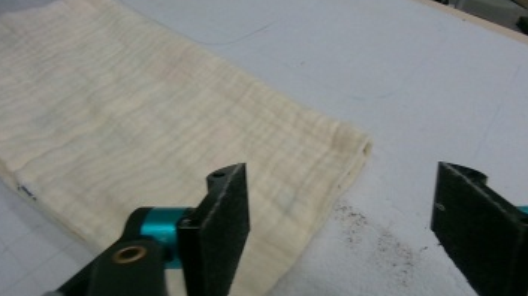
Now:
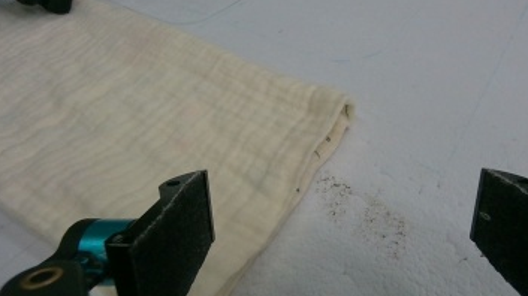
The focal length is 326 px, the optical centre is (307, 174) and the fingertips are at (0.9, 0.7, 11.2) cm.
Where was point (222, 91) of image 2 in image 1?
[252, 118]
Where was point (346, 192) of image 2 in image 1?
[361, 221]
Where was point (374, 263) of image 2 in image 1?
[386, 289]
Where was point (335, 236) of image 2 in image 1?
[352, 262]
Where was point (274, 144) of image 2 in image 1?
[301, 173]
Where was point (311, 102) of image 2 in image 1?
[335, 138]
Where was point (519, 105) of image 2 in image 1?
[512, 156]
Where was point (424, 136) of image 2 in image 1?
[430, 177]
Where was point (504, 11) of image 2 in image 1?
[502, 67]
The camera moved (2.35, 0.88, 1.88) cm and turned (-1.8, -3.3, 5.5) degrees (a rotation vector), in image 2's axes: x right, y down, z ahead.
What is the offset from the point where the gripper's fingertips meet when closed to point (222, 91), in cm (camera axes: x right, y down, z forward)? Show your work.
Match in image 1: (252, 118)
Lens distortion: small
Without the rotation = (252, 118) rotated by (1.8, 3.3, -5.5) degrees = (265, 113)
Disparity in x = 265 - 222 = 43 px
Pixels from centre = 265 - 307 = -42 px
Depth = (focal length · move right - pixels from centre · move ahead) / disparity = (326 · 2.35 - (-42) · 1.88) / 43 = (766.1 - (-78.96)) / 43 = 845.06 / 43 = 19.7 cm
Right of the camera = (x - centre x) · depth / focal length = (222 - 307) · 19.7 / 326 = -5.1 cm
Down from the camera = (y - centre y) · depth / focal length = (91 - 174) · 19.7 / 326 = -5.0 cm
From the fingertips = (right, down, depth) - fingertips = (-5.1, -5.0, 19.7) - (0.9, 0.7, 11.2) = (-6.0, -5.7, 8.5) cm
Would closing now pinch that exact spot? no
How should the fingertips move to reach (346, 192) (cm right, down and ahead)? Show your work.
Match in image 1: (361, 221)
Lens distortion: small
Without the rotation = (361, 221) rotated by (1.8, 3.3, -5.5) degrees = (384, 205)
Disparity in x = 384 - 346 = 38 px
Pixels from centre = 384 - 307 = 77 px
Depth = (focal length · move right - pixels from centre · move ahead) / disparity = (326 · 2.35 - 77 · 1.88) / 38 = (766.1 - 144.76) / 38 = 621.34 / 38 = 16.4 cm
Right of the camera = (x - centre x) · depth / focal length = (346 - 307) · 16.4 / 326 = 2.0 cm
Down from the camera = (y - centre y) · depth / focal length = (192 - 174) · 16.4 / 326 = 0.9 cm
From the fingertips = (right, down, depth) - fingertips = (2.0, 0.9, 16.4) - (0.9, 0.7, 11.2) = (1.1, 0.2, 5.2) cm
Would closing now pinch that exact spot? no
